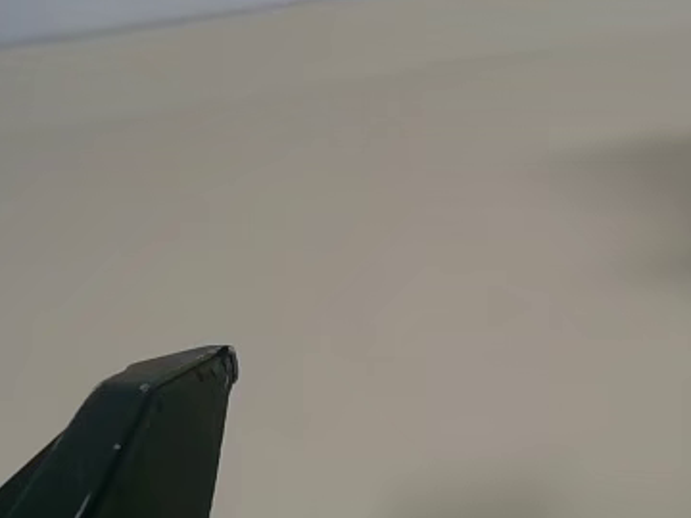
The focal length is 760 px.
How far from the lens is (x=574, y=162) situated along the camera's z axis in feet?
0.995

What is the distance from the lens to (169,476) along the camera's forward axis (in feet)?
0.251

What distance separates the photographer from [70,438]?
70 millimetres

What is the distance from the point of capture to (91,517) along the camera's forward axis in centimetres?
6.3

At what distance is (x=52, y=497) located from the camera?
6.4 cm

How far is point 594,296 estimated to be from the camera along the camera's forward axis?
22.5 cm

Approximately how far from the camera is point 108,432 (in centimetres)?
7.1

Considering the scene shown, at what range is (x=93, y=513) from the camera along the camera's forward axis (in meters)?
0.063

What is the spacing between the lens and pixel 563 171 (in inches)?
11.76

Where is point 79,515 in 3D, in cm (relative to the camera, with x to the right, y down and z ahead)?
(-2.2, 2.1, 6.2)
